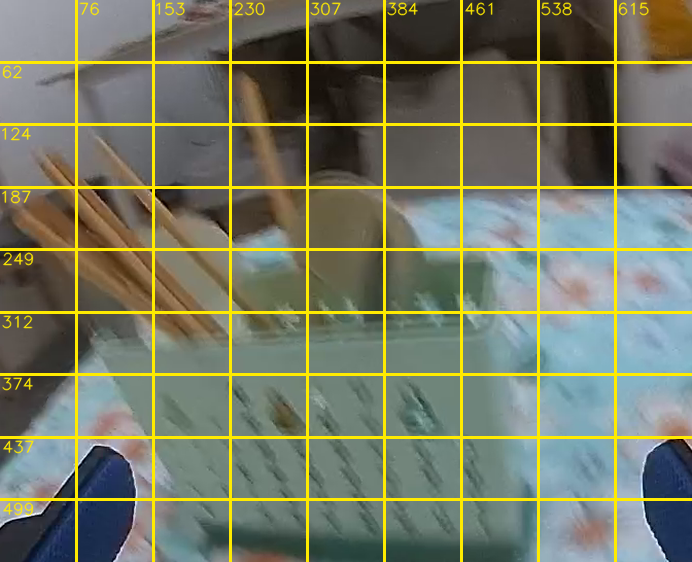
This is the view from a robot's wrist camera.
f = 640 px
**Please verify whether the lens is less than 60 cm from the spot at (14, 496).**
Yes

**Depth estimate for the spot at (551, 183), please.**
From the viewpoint of this photo, the spot at (551, 183) is 149.7 cm away.

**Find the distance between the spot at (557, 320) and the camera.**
In camera coordinates, the spot at (557, 320) has a depth of 39.1 cm.

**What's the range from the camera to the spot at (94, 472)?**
The spot at (94, 472) is at a depth of 9.7 cm.

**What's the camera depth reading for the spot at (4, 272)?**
The spot at (4, 272) sits 128.5 cm from the camera.

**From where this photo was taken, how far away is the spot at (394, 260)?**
The estimated depth of the spot at (394, 260) from the camera is 23.9 cm.

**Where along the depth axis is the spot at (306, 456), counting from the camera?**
In this image, the depth of the spot at (306, 456) is roughly 26.5 cm.

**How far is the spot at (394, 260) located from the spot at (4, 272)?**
The distance from the spot at (394, 260) to the spot at (4, 272) is 131.2 cm.

